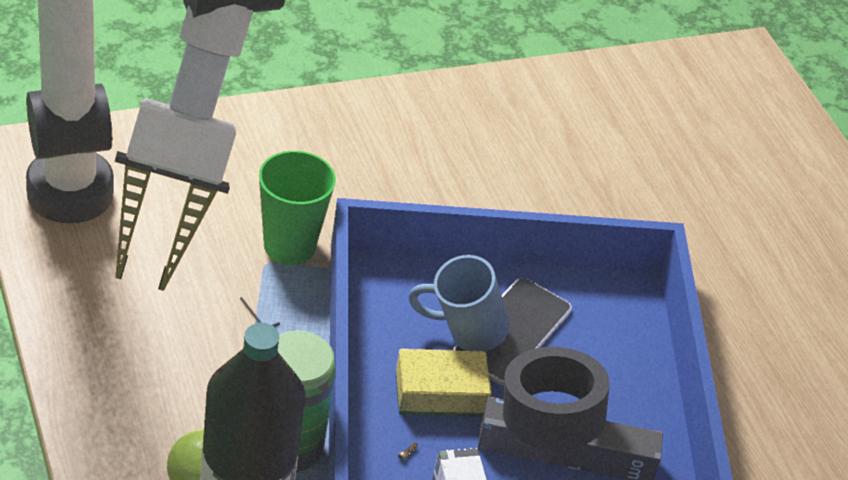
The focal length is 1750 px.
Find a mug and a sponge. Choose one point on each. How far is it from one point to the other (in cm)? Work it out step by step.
Mug: at (467, 287), depth ~ 191.9 cm
Sponge: at (442, 383), depth ~ 184.1 cm
Gap across the image ~ 10.3 cm
Depth gap = 191.9 - 184.1 = 7.8 cm
Straight-line distance = sqrt(gap across the image**2 + depth gap**2) = sqrt(10.3**2 + 7.8**2) = 12.9 cm
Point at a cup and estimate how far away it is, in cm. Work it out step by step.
Pixel: (292, 219)
Edges: (297, 150), (297, 264)
Size in pixels = 264 - 150 = 114 px
Actual size ~ 13.0 cm
Distance from the camera = focal length * actual size / size in pixels = 1750 * 13.0 / 114 = 199.6 cm
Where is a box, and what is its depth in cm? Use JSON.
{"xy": [596, 456], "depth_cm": 181.4}
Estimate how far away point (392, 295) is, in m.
1.974
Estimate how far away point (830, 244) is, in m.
2.133
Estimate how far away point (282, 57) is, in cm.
331.4
